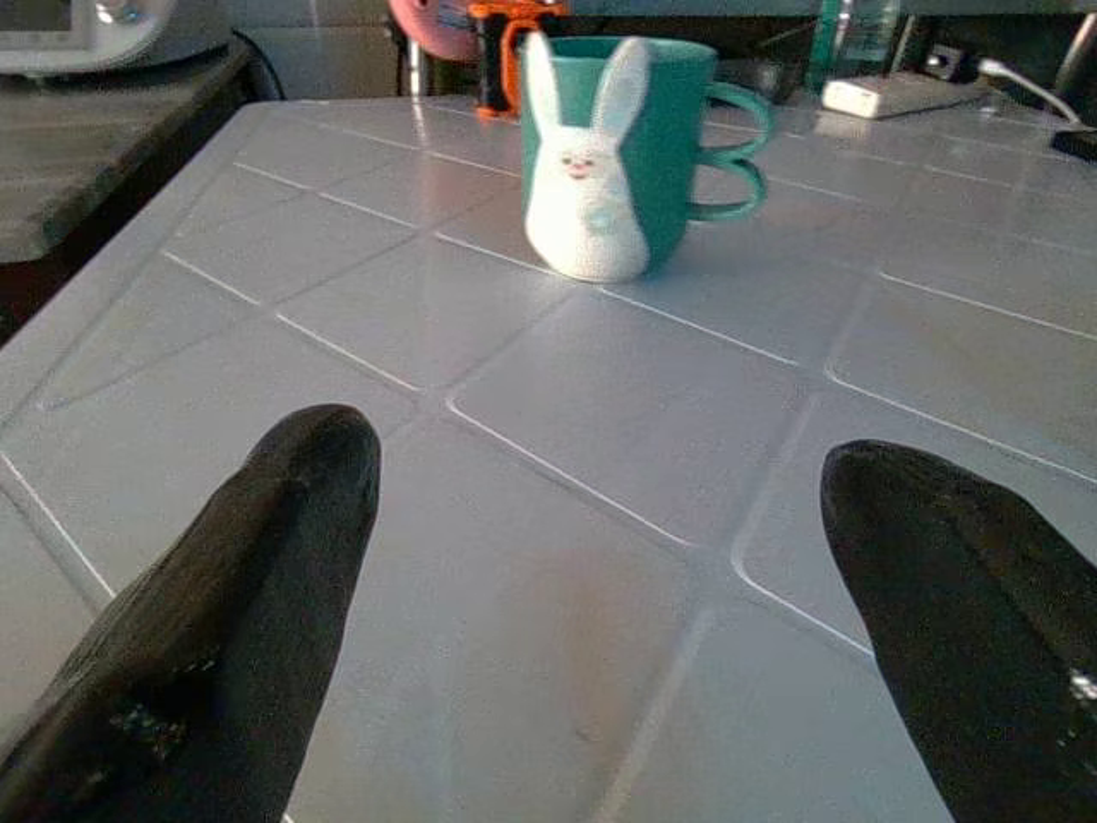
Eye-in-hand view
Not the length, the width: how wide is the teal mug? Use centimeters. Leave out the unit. 9.6
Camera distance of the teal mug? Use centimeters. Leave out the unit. 25.0
